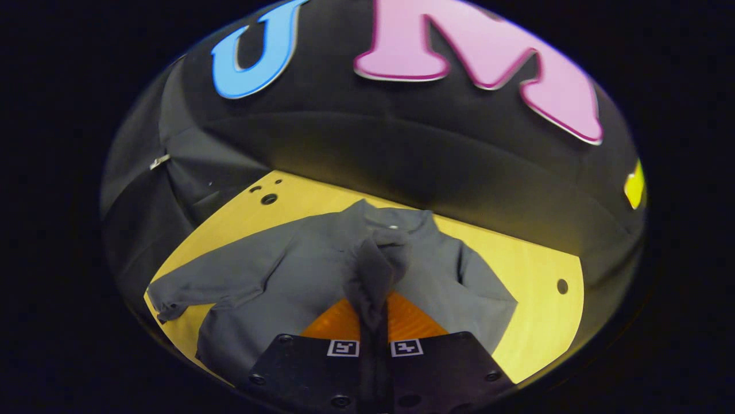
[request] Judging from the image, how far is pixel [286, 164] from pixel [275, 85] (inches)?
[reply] 10.9 in
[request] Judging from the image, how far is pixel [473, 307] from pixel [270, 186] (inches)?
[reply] 24.3 in
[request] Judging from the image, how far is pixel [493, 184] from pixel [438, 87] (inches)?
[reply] 8.0 in
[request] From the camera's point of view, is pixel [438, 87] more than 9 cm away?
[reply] Yes
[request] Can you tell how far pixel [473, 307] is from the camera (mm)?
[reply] 226 mm
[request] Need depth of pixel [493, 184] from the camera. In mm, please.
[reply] 266 mm
